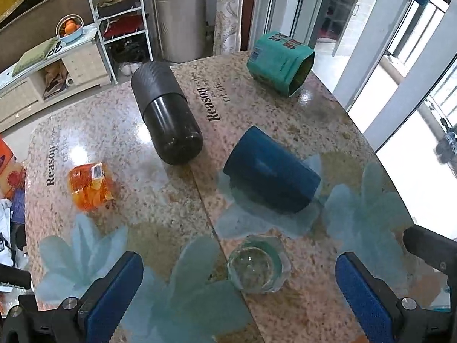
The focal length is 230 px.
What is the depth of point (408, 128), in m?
1.505
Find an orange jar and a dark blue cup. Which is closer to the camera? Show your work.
Orange jar: at (89, 181), depth ~ 25.1 cm
Dark blue cup: at (259, 166), depth ~ 27.8 cm
Depths: 25.1 < 27.8
Closer to the camera: orange jar
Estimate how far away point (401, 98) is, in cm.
54.6
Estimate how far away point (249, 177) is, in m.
0.289
